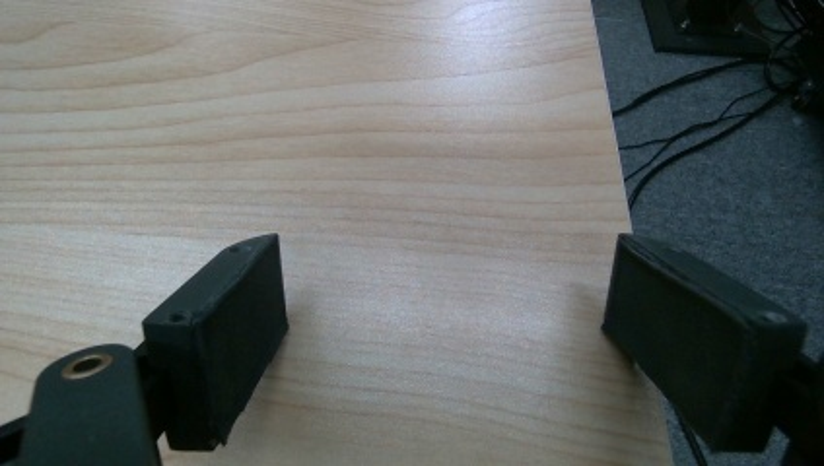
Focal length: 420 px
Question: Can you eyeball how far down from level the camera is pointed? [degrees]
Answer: Around 62 deg.

